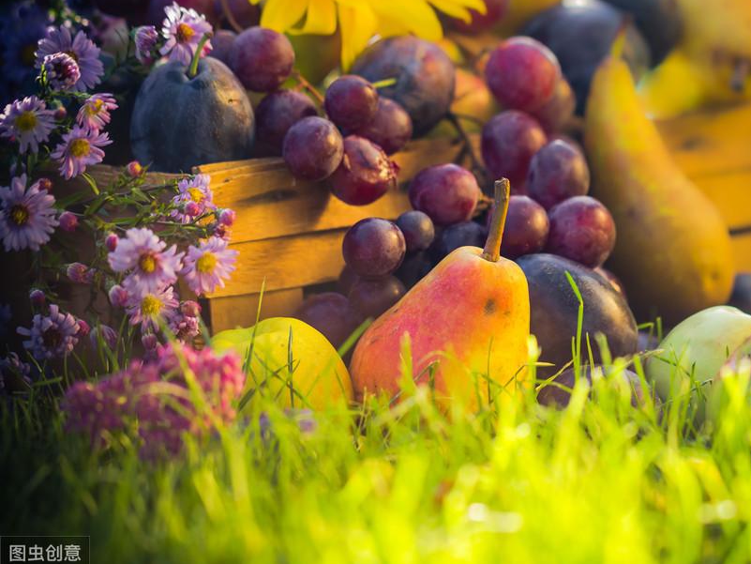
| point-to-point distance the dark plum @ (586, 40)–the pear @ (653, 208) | 9.0 centimetres |
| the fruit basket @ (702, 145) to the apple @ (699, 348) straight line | 19.0 centimetres |
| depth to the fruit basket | 63.3 centimetres |
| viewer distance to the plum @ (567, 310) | 46.8 centimetres |
